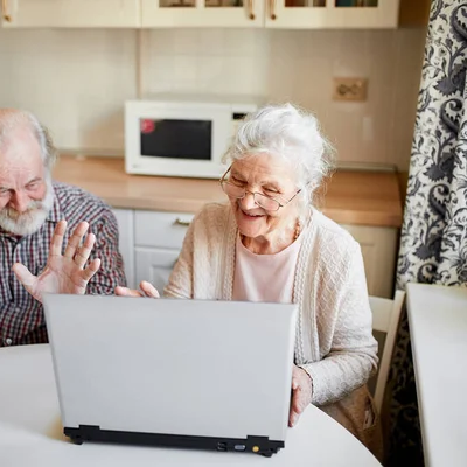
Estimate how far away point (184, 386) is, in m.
1.025
